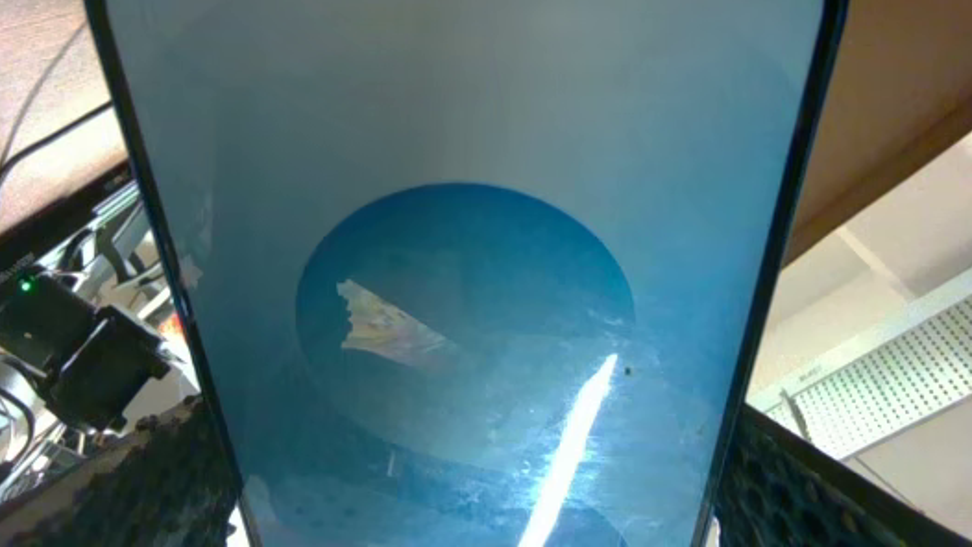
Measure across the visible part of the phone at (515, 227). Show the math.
Physical size ≈ 7.9 cm
Edges: (154, 227), (788, 227)
Size in pixels = 788 − 154 = 634 px
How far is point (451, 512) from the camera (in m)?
0.096
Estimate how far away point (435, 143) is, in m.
0.070
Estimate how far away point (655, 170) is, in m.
0.070
